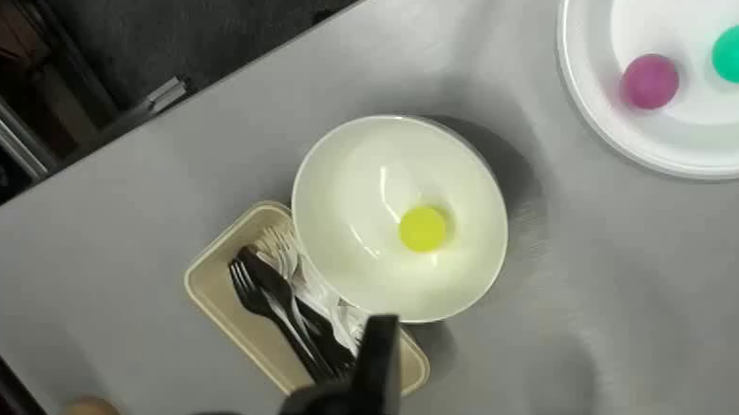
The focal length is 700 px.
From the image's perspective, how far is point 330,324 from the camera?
2.238 ft

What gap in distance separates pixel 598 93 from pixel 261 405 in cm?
49.8

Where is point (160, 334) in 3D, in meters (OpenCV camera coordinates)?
(-0.227, 0.140, 0.788)

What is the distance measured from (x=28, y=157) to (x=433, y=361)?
912 mm

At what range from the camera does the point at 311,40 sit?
1.957ft

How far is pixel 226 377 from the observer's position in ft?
2.557

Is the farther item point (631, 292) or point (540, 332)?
point (540, 332)

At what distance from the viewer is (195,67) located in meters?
1.578

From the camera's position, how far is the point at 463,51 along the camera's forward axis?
21.88 inches

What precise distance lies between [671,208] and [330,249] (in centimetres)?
28.5

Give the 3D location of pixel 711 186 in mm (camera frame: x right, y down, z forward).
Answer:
(268, -17, 523)

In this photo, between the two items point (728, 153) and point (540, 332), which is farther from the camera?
point (540, 332)

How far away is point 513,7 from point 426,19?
0.069 metres

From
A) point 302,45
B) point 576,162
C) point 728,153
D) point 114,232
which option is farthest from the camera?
point 114,232

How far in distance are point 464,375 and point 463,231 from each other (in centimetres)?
16.5

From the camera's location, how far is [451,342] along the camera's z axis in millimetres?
661

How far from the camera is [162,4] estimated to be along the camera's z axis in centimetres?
153.2

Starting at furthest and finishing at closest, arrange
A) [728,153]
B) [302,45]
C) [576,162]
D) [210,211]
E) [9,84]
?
[9,84] > [210,211] > [302,45] > [576,162] > [728,153]

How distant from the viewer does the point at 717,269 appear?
545 millimetres

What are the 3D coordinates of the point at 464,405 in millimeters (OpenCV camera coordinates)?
(96, 199, 683)

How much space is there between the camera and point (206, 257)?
2.177ft

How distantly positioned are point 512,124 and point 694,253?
0.184m

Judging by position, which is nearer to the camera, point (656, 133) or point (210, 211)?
point (656, 133)
